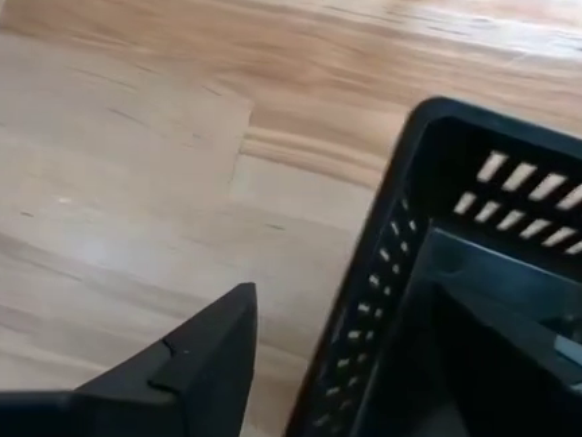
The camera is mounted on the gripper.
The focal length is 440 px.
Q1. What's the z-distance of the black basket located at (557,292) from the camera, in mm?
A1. About 126 millimetres

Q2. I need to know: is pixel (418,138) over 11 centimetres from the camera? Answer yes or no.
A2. No

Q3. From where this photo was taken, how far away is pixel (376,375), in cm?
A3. About 13.4 centimetres

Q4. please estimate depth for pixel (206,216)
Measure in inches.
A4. About 6.2 inches

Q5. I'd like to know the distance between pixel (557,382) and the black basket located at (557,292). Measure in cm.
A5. About 7.9 centimetres

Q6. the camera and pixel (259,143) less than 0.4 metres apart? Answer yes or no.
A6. Yes

